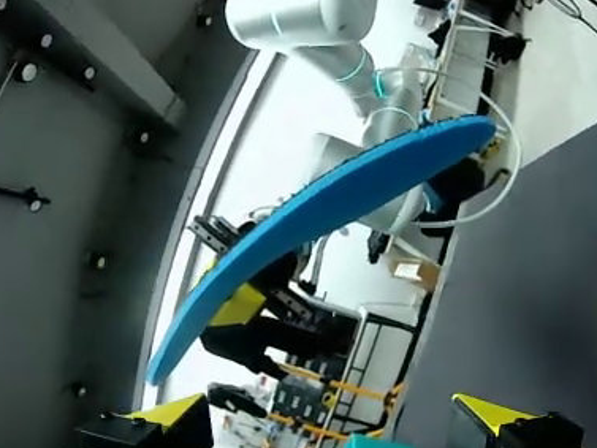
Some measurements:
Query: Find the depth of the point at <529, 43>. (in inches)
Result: ~92.7 inches
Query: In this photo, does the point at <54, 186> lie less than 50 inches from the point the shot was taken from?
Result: nope
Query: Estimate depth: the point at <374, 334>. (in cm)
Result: ~313.4 centimetres
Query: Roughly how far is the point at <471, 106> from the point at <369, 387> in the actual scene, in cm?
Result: ~331.2 centimetres
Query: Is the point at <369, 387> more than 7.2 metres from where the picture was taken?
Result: nope
